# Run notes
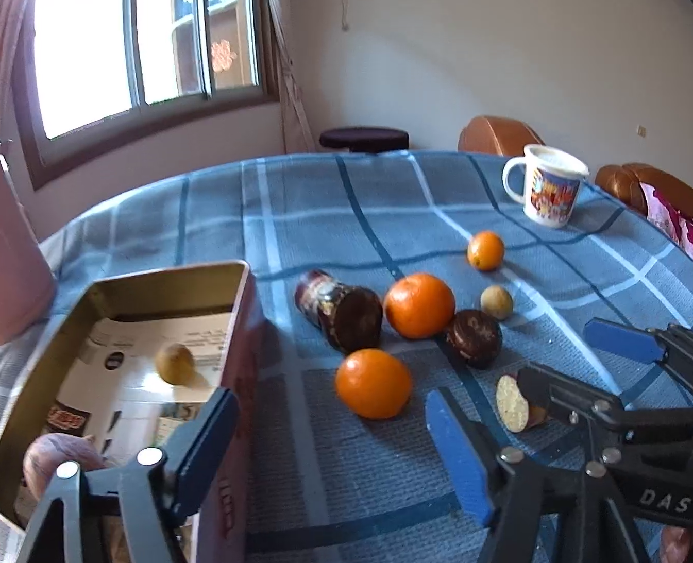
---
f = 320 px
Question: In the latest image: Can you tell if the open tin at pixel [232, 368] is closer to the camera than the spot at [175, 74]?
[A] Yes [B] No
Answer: A

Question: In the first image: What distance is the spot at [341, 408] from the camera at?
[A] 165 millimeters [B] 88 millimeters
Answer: A

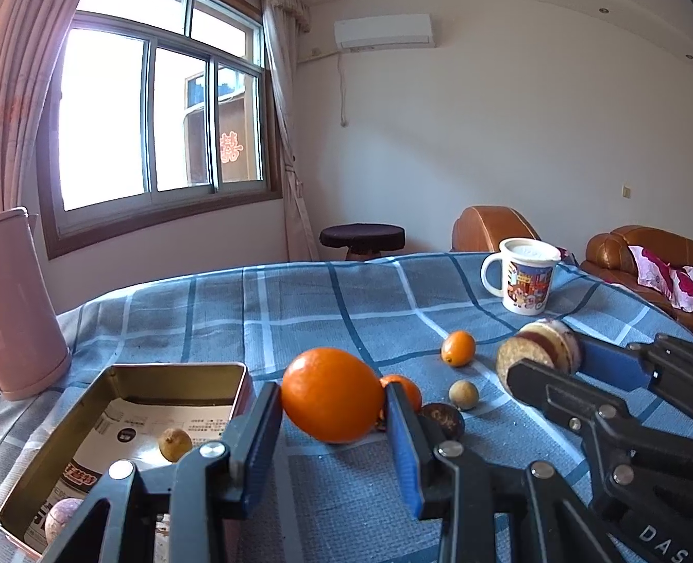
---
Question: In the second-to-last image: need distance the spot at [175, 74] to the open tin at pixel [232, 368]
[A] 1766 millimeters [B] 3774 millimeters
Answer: A

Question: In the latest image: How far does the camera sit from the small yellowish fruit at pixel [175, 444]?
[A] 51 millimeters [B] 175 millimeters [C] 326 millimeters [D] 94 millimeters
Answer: B

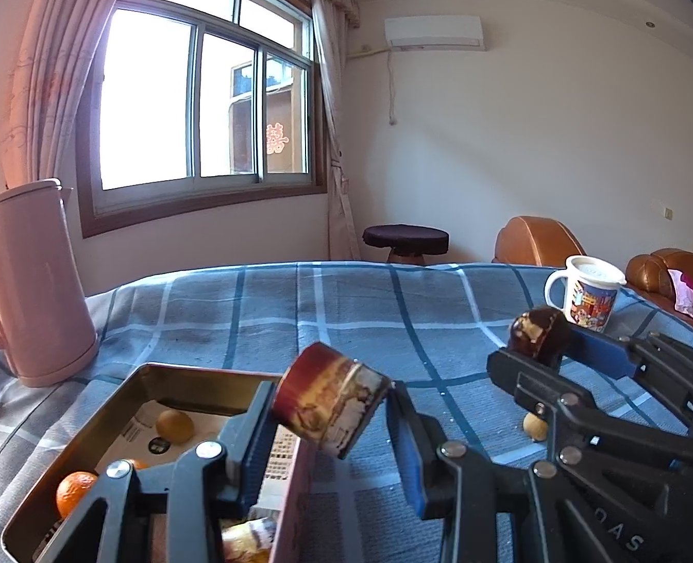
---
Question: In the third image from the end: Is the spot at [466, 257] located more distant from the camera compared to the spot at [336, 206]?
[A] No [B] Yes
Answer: A

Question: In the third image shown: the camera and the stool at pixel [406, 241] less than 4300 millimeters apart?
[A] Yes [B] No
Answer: A

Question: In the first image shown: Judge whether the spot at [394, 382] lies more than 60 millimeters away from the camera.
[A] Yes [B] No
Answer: A

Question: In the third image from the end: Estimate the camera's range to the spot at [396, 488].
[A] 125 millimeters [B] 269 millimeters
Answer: A

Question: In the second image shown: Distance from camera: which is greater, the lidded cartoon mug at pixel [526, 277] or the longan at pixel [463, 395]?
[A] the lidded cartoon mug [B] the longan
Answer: A

